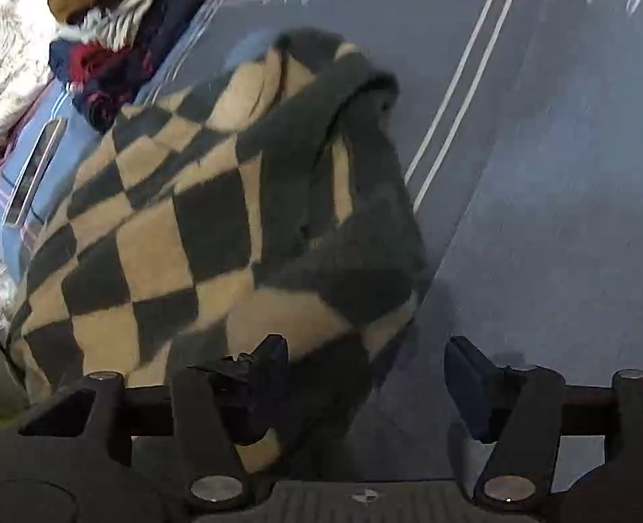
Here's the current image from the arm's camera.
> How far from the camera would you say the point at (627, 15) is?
About 17.0 cm
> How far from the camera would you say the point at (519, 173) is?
About 18.1 cm
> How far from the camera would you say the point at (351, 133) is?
About 21.9 cm
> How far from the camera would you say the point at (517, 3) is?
About 20.8 cm
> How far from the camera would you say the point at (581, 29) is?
About 18.2 cm
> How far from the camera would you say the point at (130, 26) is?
About 39.2 cm
